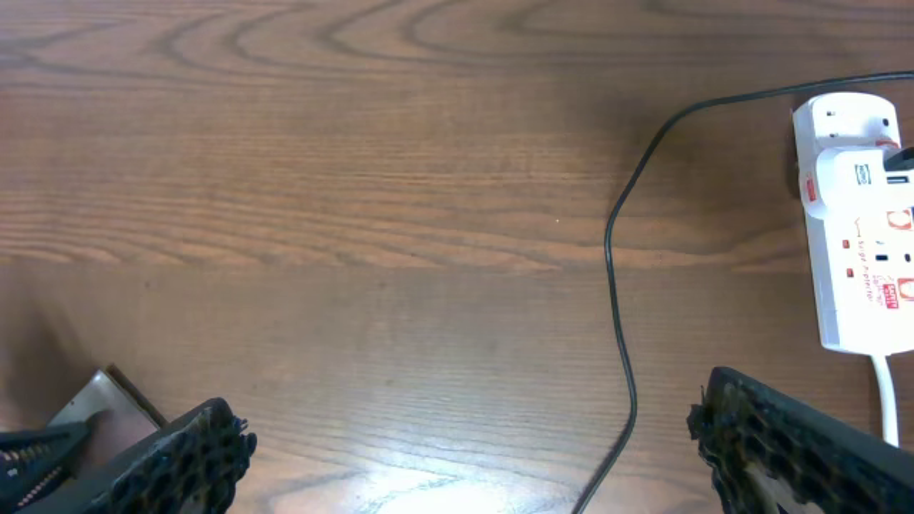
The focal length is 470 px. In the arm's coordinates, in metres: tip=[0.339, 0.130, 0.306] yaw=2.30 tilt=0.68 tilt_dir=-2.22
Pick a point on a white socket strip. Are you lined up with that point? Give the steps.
White socket strip: pixel (857, 214)
Where the gripper would land if lowered straight down: (510, 380)
Gap right in the image ≈ 0.256 m
Gap up in the image ≈ 0.121 m
Image right, in the arm's axes = (cos(yaw), sin(yaw)) = (cos(2.30), sin(2.30)) = (-0.666, 0.746)
Image up, in the arm's axes = (-sin(yaw), cos(yaw)) = (-0.746, -0.666)
Move = gap right × image right + gap up × image up = 0.256 × (-0.666, 0.746) + 0.121 × (-0.746, -0.666) = (-0.261, 0.110) m
Goal = tip + move = (0.339, 0.130) + (-0.261, 0.110) = (0.078, 0.240) m
Length of the move = √((-0.261)² + 0.110²) = 0.283 m
Lined up (within 0.02 m)? 0.283 ≥ 0.02, so no
